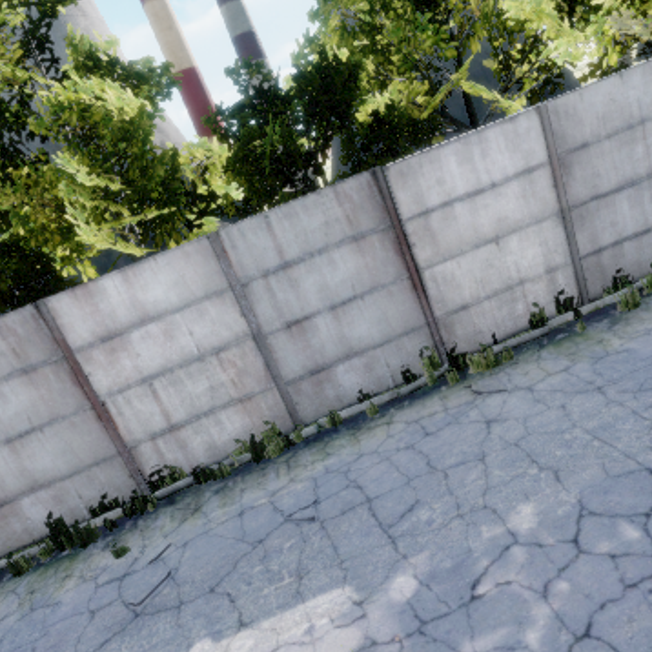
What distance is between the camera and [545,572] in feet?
17.3

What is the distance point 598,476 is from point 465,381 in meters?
3.46

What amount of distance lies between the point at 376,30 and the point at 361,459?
1087 cm

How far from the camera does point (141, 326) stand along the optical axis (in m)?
9.92

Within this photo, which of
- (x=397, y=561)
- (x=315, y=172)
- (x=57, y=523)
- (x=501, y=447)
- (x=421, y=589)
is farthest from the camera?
(x=315, y=172)

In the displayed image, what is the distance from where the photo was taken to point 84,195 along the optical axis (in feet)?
32.5

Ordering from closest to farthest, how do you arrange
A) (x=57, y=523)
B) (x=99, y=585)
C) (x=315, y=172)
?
(x=99, y=585)
(x=57, y=523)
(x=315, y=172)

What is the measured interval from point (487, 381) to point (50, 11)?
961 centimetres

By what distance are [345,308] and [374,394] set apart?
160 centimetres

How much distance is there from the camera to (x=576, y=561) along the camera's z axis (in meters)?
5.25

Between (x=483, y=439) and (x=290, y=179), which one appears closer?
(x=483, y=439)

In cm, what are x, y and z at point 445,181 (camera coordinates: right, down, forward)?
(202, -239, 963)

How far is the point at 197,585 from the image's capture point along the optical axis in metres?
7.39

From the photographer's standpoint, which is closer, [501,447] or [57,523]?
[501,447]

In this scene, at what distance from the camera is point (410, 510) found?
7018 mm

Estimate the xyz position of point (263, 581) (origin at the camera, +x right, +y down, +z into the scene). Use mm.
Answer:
(-718, 3054, 6914)

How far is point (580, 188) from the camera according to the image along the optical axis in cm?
1004

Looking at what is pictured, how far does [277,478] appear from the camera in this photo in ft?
30.1

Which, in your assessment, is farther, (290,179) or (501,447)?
(290,179)

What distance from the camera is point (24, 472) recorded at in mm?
10226

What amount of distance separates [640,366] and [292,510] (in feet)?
17.4

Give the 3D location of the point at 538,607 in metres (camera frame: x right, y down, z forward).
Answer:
(1.90, 2.52, 4.97)

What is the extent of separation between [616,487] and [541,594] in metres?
1.60
